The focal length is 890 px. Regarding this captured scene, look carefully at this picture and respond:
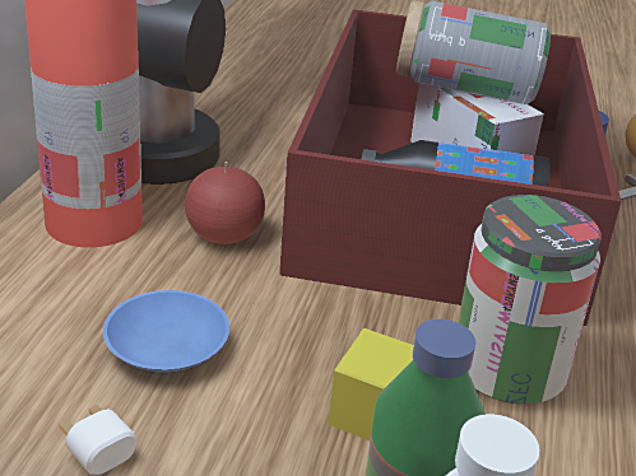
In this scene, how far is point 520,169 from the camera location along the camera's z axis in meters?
0.84

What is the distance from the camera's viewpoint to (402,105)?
1.07m

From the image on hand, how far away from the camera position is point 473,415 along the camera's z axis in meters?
0.46

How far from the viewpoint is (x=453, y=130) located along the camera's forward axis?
934mm

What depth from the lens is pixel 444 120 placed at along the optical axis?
943mm

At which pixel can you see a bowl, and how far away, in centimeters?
(166,330), 69.4 centimeters

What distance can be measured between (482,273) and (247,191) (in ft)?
0.80

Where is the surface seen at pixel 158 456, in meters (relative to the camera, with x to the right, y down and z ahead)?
(-0.104, 0.143, 0.592)

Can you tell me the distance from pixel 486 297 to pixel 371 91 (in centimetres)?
49.9

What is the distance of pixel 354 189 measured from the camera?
71.5 cm

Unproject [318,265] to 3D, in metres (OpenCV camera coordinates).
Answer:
(0.000, 0.023, 0.761)

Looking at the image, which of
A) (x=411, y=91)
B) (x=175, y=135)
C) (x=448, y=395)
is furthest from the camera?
(x=411, y=91)

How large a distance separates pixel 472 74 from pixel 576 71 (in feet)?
0.44

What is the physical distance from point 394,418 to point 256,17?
3.237 ft

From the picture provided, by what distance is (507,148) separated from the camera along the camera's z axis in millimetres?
901

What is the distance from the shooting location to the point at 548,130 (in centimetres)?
105.7

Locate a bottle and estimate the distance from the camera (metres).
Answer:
(416,432), 0.450 metres

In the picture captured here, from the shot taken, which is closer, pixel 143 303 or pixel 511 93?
pixel 143 303

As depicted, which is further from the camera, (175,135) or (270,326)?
(175,135)

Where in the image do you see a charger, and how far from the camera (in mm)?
[100, 441], 565 mm
